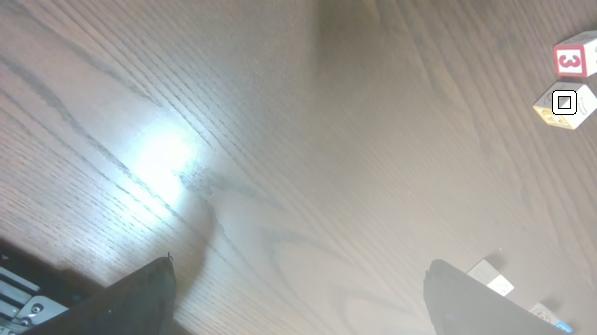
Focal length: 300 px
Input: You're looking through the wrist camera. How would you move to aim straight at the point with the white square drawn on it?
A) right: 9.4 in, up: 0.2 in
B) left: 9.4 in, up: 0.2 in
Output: A
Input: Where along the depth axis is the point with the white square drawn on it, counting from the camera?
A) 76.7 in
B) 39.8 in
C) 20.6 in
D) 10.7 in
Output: D
